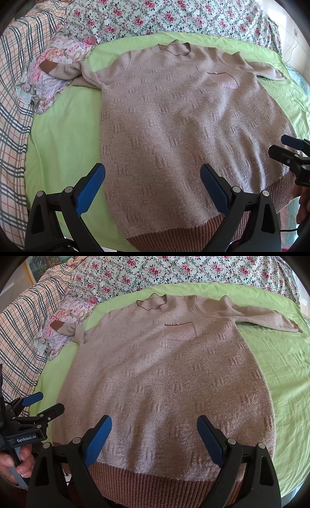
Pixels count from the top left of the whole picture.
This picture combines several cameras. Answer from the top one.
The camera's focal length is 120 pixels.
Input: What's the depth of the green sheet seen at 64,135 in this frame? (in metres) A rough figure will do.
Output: 0.23 metres
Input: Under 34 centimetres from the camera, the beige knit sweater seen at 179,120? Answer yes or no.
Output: yes
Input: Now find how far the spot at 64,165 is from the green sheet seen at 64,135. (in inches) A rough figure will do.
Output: 3 inches
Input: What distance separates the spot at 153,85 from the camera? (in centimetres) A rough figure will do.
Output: 28 centimetres
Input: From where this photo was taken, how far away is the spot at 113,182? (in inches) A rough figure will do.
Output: 7 inches
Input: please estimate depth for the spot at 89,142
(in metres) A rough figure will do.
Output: 0.22 metres
